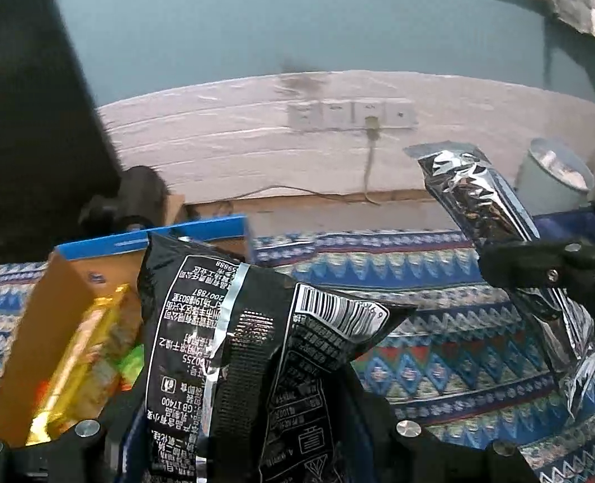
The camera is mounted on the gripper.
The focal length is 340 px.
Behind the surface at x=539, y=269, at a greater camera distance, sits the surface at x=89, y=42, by 0.526m.
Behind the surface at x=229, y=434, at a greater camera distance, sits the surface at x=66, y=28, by 0.508m.
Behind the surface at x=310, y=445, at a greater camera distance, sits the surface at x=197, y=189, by 0.914m.
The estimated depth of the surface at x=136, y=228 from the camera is 0.783m.
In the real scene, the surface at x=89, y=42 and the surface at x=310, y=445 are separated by 0.931m, point to point.
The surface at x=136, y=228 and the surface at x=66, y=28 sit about 0.570m from each other.
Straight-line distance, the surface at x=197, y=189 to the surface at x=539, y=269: 0.989m.
